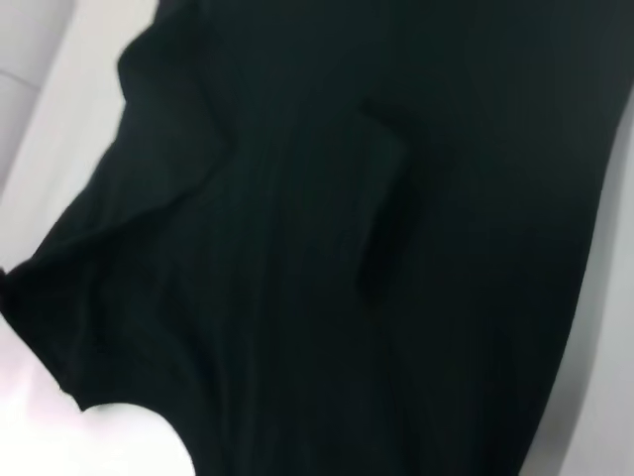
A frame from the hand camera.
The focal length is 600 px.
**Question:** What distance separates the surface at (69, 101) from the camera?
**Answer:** Its depth is about 0.659 m.

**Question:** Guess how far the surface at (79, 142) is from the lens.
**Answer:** Looks like 0.597 m.

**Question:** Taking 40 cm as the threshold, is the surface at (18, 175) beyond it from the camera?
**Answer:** Yep.

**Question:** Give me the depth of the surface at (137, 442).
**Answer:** About 0.431 m.

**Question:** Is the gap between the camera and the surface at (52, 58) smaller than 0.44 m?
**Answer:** Nope.

